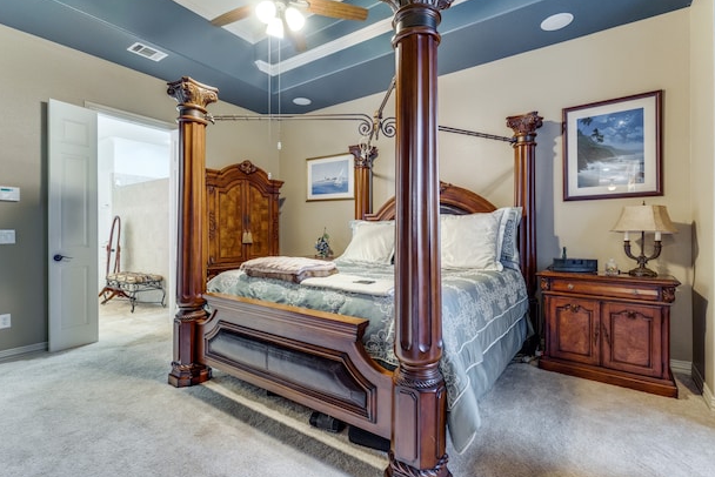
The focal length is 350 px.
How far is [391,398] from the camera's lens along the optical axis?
1.54 metres

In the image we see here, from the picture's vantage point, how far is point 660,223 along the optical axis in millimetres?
2422

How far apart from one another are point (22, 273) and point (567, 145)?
5.12m

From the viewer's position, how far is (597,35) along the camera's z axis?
3.00 meters

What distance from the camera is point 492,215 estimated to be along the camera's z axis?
2.96 meters

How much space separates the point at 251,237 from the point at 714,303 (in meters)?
4.39

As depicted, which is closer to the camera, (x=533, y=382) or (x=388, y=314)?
(x=388, y=314)

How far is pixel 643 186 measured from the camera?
2.82 metres

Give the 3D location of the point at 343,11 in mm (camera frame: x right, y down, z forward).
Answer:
(-95, -1622, 2459)

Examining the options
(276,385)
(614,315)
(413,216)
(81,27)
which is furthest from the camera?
(81,27)

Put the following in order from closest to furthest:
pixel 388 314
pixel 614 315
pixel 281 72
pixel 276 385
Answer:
pixel 388 314 → pixel 276 385 → pixel 614 315 → pixel 281 72

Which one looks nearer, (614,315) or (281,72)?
(614,315)

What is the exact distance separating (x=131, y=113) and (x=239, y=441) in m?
3.66

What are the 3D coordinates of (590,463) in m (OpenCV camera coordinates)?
(1.11, 1.07, 1.64)

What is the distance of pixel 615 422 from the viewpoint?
199 centimetres

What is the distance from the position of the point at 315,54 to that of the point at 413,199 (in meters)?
3.25

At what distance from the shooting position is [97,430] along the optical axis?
1.95m

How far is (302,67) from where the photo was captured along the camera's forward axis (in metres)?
4.10

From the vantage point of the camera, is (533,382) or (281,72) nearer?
(533,382)

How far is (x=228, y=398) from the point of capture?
7.59 feet

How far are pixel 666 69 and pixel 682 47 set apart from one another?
0.18 metres

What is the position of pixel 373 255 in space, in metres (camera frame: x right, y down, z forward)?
(0.15, 0.16, 3.29)

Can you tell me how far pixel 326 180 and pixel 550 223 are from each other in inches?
115
